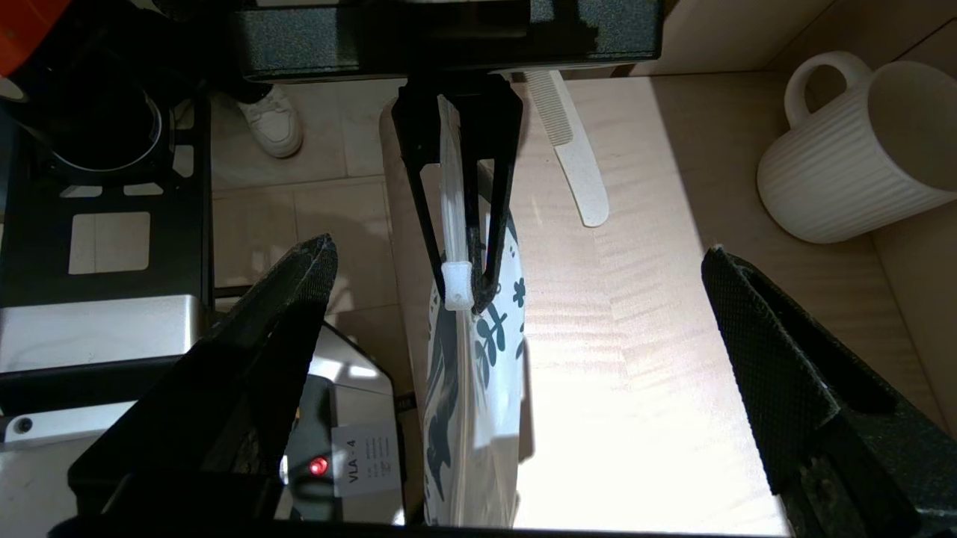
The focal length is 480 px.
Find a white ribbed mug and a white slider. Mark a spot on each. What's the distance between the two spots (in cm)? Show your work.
White ribbed mug: at (860, 150), depth ≈ 29.1 cm
White slider: at (454, 284), depth ≈ 12.0 cm
Gap across the image ≈ 24.9 cm
Depth gap = 29.1 - 12.0 = 17.1 cm
Straight-line distance = √(gap across the image² + depth gap²) = √(24.9² + 17.1²) = 30.2 cm
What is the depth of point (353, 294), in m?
1.066
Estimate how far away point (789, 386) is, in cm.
8.2
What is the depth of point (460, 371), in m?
0.151
